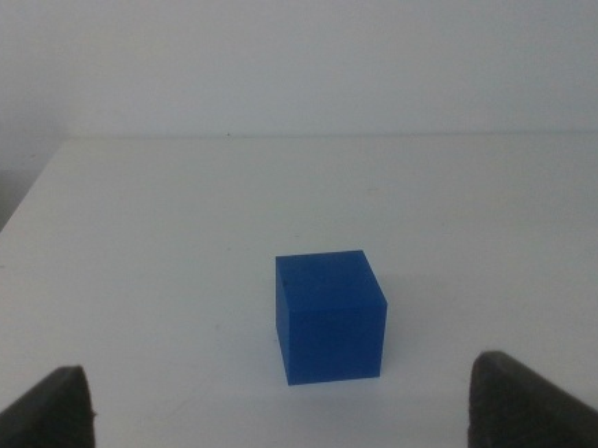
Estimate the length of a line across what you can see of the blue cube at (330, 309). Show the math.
Physical size ≈ 6.9 cm
Opposite edges: (326, 252), (336, 379)
Size in pixels = √((336 − 326)² + (379 − 252)²) = 127 px
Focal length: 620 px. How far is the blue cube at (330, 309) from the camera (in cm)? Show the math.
Distance from the camera = focal length × physical size ÷ size in pixels = 620 × 6.9 ÷ 127 = 33.7 cm
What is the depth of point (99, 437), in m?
0.309
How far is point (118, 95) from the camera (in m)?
0.618
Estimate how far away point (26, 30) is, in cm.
58.6
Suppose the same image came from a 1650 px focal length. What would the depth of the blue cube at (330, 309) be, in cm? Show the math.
Distance from the camera = focal length × physical size ÷ size in pixels = 1650 × 6.9 ÷ 127 = 89.6 cm
